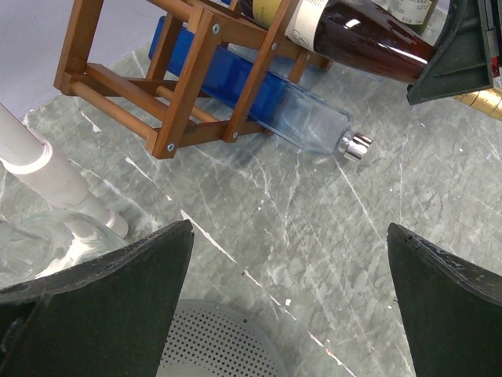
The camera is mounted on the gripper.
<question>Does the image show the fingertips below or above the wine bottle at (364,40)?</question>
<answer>below</answer>
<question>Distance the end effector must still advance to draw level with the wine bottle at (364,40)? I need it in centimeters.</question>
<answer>26.5</answer>
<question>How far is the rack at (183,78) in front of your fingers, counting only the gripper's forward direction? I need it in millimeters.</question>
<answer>153</answer>
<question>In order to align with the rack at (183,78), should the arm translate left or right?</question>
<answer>left</answer>
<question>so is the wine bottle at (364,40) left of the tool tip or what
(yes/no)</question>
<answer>no</answer>
